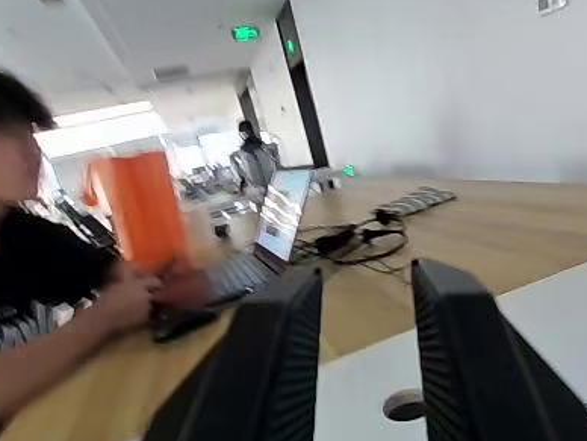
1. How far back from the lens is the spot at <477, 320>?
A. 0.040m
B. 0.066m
B
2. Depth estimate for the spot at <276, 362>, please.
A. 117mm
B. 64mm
B
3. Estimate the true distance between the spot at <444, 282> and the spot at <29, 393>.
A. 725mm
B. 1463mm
A
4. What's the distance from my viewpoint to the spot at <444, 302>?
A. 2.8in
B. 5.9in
A
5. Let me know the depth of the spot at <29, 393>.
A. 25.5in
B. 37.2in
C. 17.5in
A
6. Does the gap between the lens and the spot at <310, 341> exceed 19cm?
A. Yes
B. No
B
